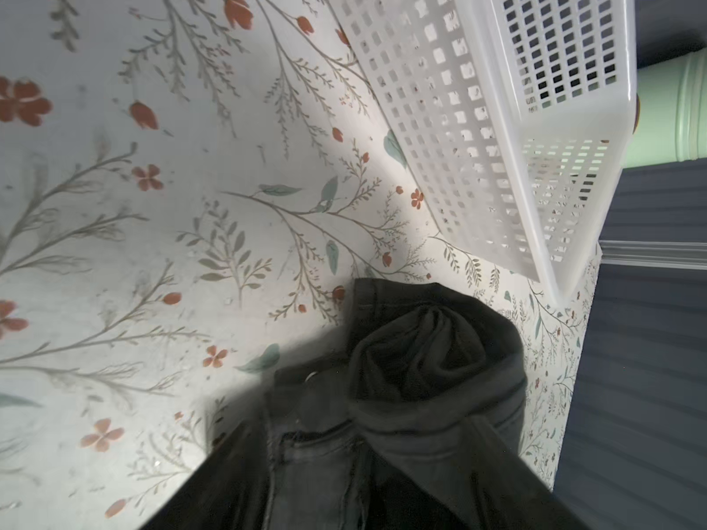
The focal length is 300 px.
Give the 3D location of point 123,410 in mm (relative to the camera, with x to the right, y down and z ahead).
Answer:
(-109, 65, 142)

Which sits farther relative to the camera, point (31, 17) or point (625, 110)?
point (625, 110)

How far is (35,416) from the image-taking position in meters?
0.124

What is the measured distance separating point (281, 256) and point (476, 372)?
0.127 meters

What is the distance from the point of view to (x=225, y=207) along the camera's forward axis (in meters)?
0.163

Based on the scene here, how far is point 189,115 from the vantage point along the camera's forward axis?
0.149 m

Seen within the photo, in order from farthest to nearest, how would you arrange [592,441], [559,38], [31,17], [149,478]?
[592,441], [559,38], [149,478], [31,17]

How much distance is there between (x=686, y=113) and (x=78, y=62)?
47.4cm

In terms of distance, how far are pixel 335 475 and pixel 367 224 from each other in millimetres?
154

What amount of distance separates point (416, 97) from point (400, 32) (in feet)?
0.110

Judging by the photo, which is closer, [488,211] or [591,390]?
[488,211]

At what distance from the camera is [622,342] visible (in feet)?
2.057

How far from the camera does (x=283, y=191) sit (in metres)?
0.183

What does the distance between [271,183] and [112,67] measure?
0.081 meters

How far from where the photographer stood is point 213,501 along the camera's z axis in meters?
0.066

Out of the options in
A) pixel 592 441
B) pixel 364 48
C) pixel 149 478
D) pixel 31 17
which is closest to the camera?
pixel 31 17

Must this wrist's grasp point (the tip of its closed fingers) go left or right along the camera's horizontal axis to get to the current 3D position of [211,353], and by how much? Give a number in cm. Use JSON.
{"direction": "left", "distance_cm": 7.9}

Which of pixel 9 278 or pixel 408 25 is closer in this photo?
pixel 9 278

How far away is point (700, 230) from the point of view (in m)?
0.576

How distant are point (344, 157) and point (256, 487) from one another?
0.180 m

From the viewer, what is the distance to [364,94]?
0.709ft

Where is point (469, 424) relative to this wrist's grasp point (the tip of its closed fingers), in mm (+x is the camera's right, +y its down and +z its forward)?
(33, -6, -8)

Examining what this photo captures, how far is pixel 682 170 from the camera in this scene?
0.506 m

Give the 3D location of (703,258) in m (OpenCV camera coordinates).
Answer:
(0.697, -0.013, 0.580)

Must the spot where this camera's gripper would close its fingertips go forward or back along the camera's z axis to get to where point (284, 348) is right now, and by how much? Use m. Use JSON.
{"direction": "forward", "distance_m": 0.097}

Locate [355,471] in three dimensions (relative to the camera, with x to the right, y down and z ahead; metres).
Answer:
(0.002, 0.116, 0.178)

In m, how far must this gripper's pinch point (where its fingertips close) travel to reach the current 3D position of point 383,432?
0.055
